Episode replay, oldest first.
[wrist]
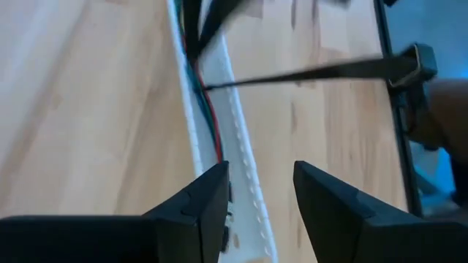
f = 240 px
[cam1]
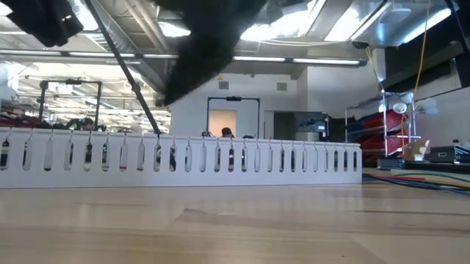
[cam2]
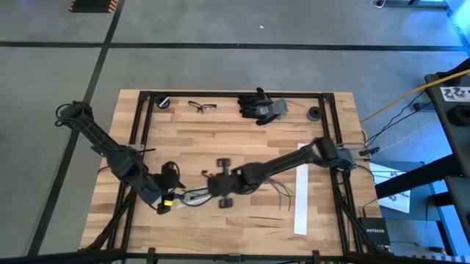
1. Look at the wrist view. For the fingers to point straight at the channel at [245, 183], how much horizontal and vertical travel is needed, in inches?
Left by 0.0in / down by 2.9in
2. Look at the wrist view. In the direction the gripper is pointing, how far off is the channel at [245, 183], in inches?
4.4in
